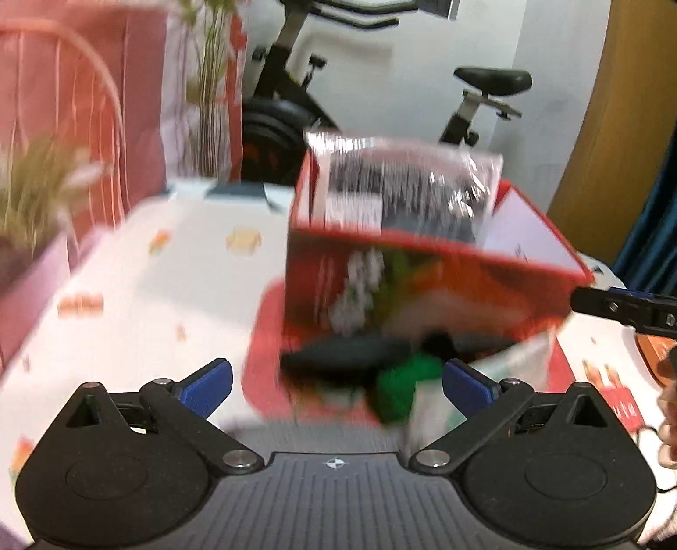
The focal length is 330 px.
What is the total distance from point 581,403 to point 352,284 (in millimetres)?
189

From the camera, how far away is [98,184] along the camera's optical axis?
31.2 cm

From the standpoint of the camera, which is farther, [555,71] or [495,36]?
[495,36]

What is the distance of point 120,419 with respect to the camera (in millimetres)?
62

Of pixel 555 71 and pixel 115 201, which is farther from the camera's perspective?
pixel 555 71

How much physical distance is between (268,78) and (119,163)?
59.3cm

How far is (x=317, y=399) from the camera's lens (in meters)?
0.245

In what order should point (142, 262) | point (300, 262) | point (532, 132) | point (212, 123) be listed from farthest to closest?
point (532, 132) > point (212, 123) > point (142, 262) > point (300, 262)

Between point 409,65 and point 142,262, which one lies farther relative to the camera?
point 409,65

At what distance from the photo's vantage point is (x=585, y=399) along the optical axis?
0.234 ft

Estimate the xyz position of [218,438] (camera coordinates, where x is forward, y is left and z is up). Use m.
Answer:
(0.064, 0.027, -0.037)

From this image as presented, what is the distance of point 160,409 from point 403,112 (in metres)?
1.163

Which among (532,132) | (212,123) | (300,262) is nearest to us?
(300,262)

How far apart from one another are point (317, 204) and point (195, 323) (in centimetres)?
18.3

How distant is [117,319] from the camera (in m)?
0.263

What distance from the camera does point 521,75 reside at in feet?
2.118

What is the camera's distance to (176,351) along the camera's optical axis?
25.5 centimetres

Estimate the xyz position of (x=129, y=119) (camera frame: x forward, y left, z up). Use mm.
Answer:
(336, 280, 210)

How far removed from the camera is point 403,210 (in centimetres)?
37.7

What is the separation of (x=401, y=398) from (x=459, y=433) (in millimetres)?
159

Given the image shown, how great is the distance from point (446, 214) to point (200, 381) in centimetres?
35.3

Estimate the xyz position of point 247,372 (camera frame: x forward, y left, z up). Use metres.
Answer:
(0.255, 0.075, -0.080)

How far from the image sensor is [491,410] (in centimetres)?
7.4
